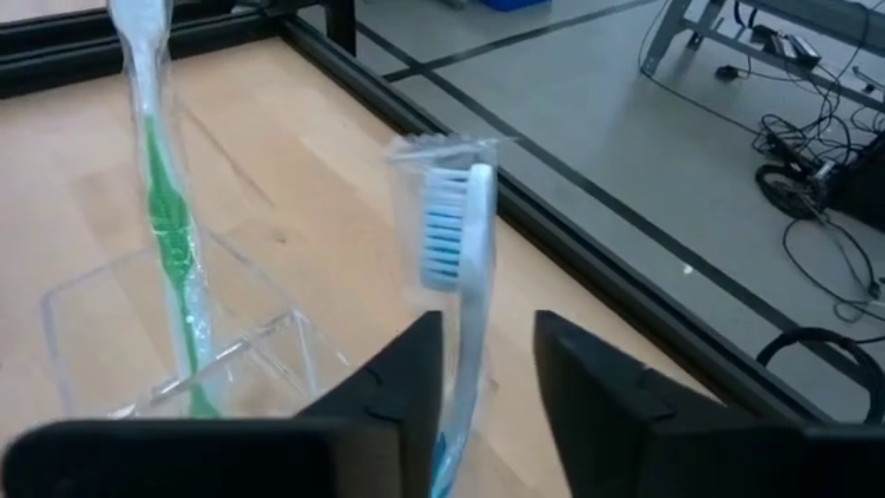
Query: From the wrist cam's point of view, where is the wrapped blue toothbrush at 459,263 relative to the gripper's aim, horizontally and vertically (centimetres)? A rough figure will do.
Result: Left: 1 cm, then up: 2 cm.
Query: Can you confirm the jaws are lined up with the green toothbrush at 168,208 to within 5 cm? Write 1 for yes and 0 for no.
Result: 0
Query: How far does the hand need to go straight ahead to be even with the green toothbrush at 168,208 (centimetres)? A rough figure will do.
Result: Around 5 cm.
